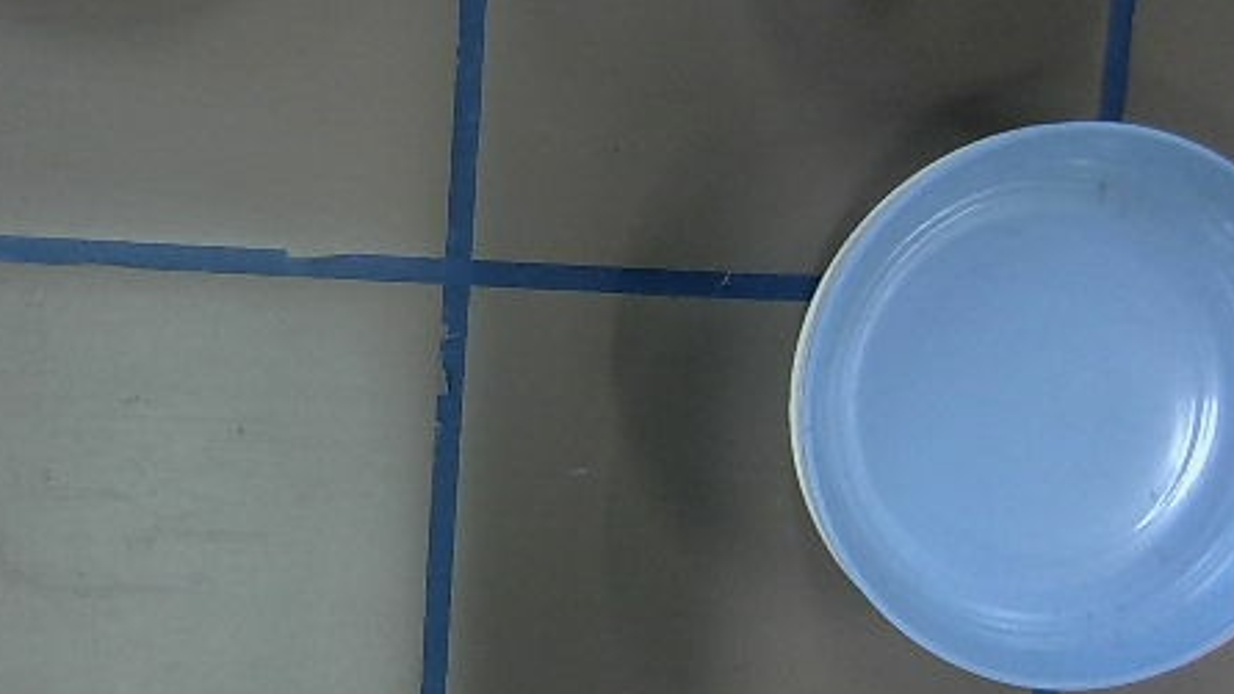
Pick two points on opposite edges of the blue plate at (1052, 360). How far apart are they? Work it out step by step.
Physical span ≈ 20.4 cm
Opposite edges: (1050, 125), (1050, 687)
Span in the image = 687 − 125 = 562 px
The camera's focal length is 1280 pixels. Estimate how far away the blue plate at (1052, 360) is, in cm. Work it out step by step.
Distance from the camera = focal length × physical span / span in the image = 1280 × 20.4 / 562 = 46.5 cm
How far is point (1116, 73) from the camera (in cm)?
48.3
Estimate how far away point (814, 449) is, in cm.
47.6
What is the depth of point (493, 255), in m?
0.49
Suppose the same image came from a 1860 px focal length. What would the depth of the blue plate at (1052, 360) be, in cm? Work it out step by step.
Distance from the camera = focal length × physical span / span in the image = 1860 × 20.4 / 562 = 67.5 cm
